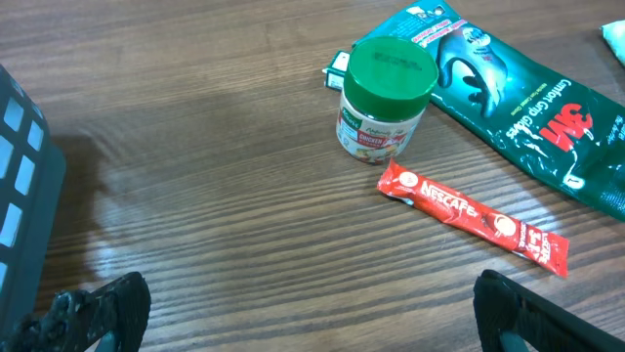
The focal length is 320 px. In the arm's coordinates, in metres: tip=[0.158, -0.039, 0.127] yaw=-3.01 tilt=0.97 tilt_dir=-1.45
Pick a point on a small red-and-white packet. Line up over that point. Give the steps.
Small red-and-white packet: at (541, 245)
Spot straight below the gripper: (307, 325)
Offset right in the image: about 0.180 m
Offset up in the image: about 0.056 m
Image right, in the arm's axes = (cos(yaw), sin(yaw)) = (cos(-3.01), sin(-3.01)) = (-0.991, -0.131)
Image up, in the arm's axes = (-sin(yaw), cos(yaw)) = (0.131, -0.991)
Move = offset right * image right + offset up * image up = 0.180 * (-0.991, -0.131) + 0.056 * (0.131, -0.991) = (-0.171, -0.079) m
Goal = tip + move = (0.158, -0.039) + (-0.171, -0.079) = (-0.013, -0.118) m
Length of the move = sqrt((-0.171)^2 + (-0.079)^2) = 0.188 m
Already lined up (within 0.02 m)? 0.188 >= 0.02, so no
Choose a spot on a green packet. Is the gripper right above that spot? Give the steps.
Green packet: at (541, 117)
Spot straight below the gripper: (307, 325)
Offset right in the image: about 0.218 m
Offset up in the image: about 0.178 m
Image right, in the arm's axes = (cos(yaw), sin(yaw)) = (cos(-3.01), sin(-3.01)) = (-0.991, -0.131)
Image up, in the arm's axes = (-sin(yaw), cos(yaw)) = (0.131, -0.991)
Move = offset right * image right + offset up * image up = 0.218 * (-0.991, -0.131) + 0.178 * (0.131, -0.991) = (-0.193, -0.205) m
Goal = tip + move = (0.158, -0.039) + (-0.193, -0.205) = (-0.035, -0.244) m
Length of the move = sqrt((-0.193)^2 + (-0.205)^2) = 0.282 m
Lined up (within 0.02 m)? 0.282 >= 0.02, so no
